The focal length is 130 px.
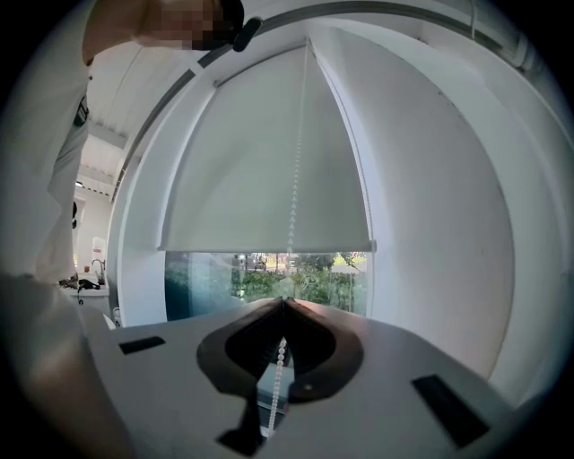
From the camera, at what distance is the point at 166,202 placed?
0.50 meters

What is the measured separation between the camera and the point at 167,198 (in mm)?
504

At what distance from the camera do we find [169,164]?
511 millimetres

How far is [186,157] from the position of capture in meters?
0.52

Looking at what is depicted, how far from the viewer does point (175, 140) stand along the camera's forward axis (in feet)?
1.71

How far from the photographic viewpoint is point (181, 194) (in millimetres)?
473

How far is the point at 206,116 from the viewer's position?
1.847 ft

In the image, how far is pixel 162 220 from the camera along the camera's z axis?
0.48 metres

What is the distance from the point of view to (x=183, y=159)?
1.737ft
